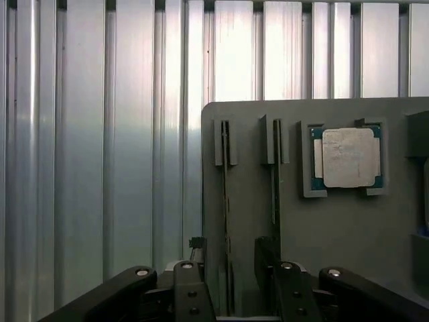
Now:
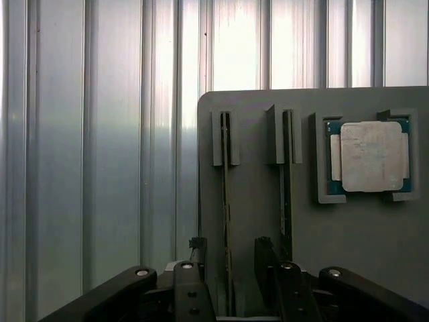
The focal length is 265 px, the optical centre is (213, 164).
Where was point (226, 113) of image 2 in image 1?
[226, 121]
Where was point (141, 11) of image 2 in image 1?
[153, 32]
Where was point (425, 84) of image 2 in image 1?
[395, 95]
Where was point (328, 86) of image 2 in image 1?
[313, 95]
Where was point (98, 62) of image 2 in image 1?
[116, 75]
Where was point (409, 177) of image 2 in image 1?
[380, 175]
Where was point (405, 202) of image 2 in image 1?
[378, 197]
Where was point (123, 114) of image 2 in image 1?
[137, 120]
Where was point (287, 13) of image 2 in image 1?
[278, 35]
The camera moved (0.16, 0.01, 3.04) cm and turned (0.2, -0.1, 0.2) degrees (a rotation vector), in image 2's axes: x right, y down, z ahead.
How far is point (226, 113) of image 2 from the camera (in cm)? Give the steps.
Match in image 1: (226, 121)
Lens distortion: small
With the camera's turn undone = (226, 121) rotated by (-0.2, 0.1, -0.2) degrees = (226, 122)
Disparity in y = 122 − 113 = 9 px, too small to triangulate
Estimated depth ≈ 15.4 cm
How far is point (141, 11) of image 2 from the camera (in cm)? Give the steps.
Match in image 1: (153, 32)
Lens distortion: small
With the camera's turn undone = (153, 32) rotated by (-0.2, 0.1, -0.2) degrees = (153, 33)
Disparity in y = 33 − 11 = 22 px
Pixels from centre = 33 − 164 = -131 px
Depth = (focal length × move down − pixels from centre × move ahead) / disparity = (265 × 0.01 − (-131) × 3.04) / 22 = (2.65 − (-398.24)) / 22 = 400.89 / 22 = 18.2 cm
